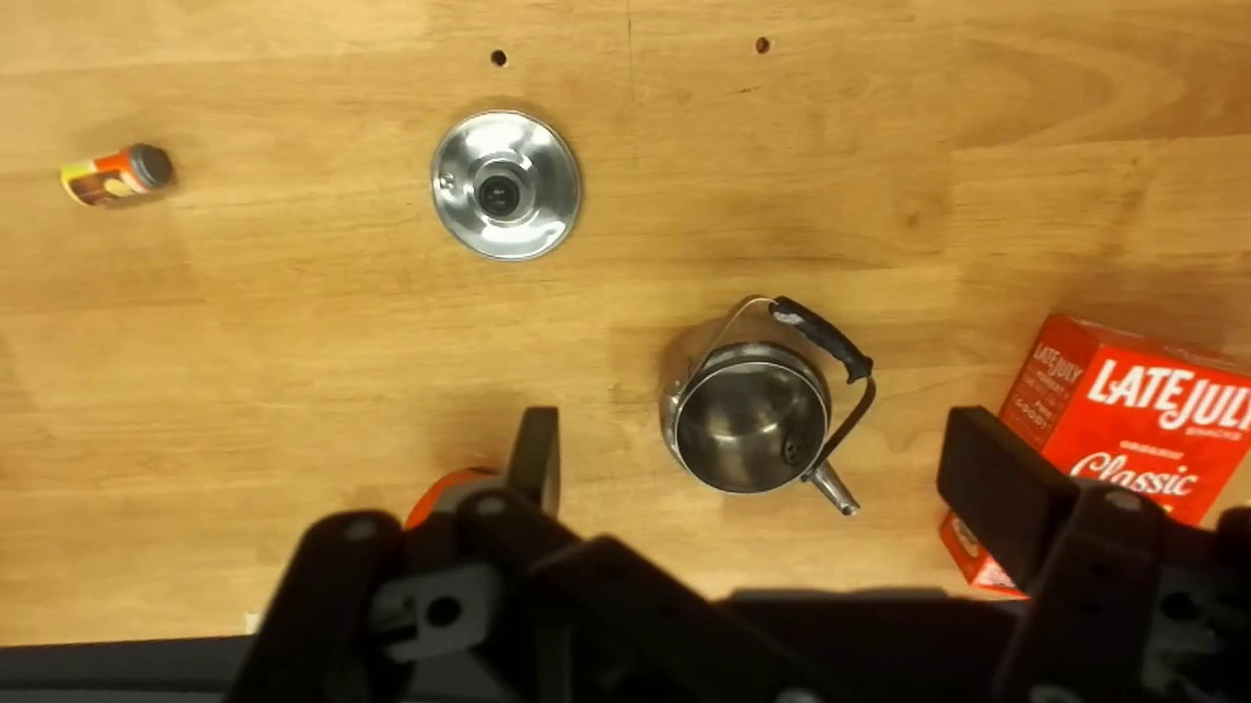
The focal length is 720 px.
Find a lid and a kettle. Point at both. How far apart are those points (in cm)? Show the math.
Lid: pixel (469, 214), depth ≈ 46.1 cm
Kettle: pixel (724, 440), depth ≈ 48.6 cm
Gap across the image ≈ 22.4 cm
Depth gap = 48.6 − 46.1 = 2.5 cm
Straight-line distance = √(gap across the image² + depth gap²) = √(22.4² + 2.5²) = 22.5 cm
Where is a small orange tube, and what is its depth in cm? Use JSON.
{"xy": [116, 175], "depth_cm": 43.4}
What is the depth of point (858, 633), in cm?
8.9
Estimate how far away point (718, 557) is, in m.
0.590
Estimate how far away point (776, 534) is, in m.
0.581
